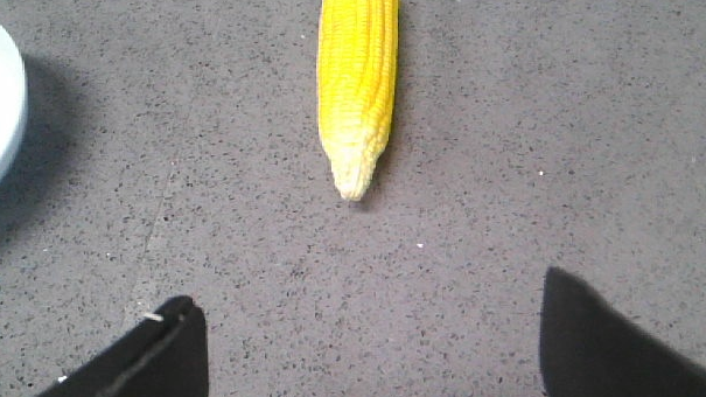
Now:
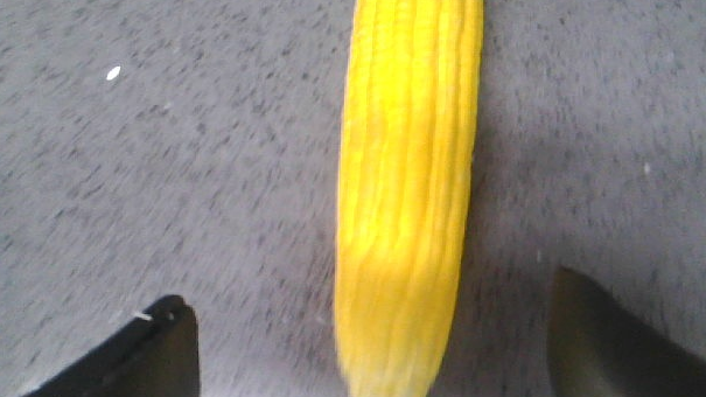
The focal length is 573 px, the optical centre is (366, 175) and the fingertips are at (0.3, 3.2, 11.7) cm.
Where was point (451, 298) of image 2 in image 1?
[388, 104]
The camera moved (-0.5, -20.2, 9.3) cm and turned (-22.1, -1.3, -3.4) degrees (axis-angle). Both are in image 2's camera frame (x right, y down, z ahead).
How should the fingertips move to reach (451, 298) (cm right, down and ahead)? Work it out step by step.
In image 1: (388, 104)
Lens distortion: small
Without the rotation = (388, 104) rotated by (22.1, 1.3, 3.4) degrees = (417, -143)
Shift in y = -143 − 298 = -441 px
Pixels from centre = -143 − 175 = -318 px
Depth = (focal length × move down − pixels from centre × move ahead) / shift = (573 × (-20.2) − (-318) × 9.3) / (-441) = (-11574.6 − (-2957.4)) / (-441) = -8617.2 / (-441) = 19.5 cm
Right of the camera = (x − centre x) × depth / focal length = (451 − 366) × 19.5 / 573 = 2.9 cm
Down from the camera = (y − centre y) × depth / focal length = (298 − 175) × 19.5 / 573 = 4.2 cm
Offset = (right, down, depth) − fingertips = (2.9, 4.2, 19.5) − (0.3, 3.2, 11.7) = (2.6, 1.0, 7.8) cm
Between the fingers? no
